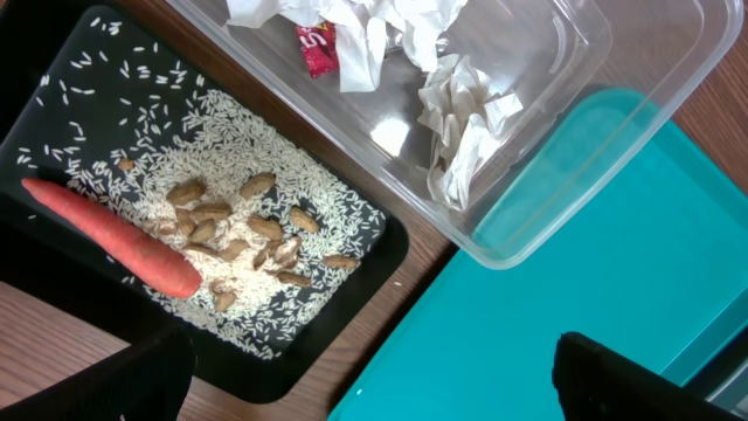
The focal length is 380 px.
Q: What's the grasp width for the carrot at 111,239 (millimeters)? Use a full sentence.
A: The width across the carrot at 111,239 works out to 23mm.
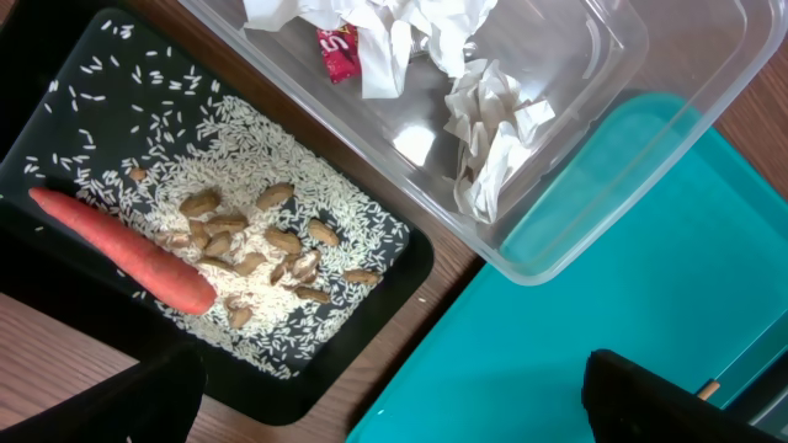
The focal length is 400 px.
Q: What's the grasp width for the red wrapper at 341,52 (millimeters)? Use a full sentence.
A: The width across the red wrapper at 341,52 works out to 20mm.
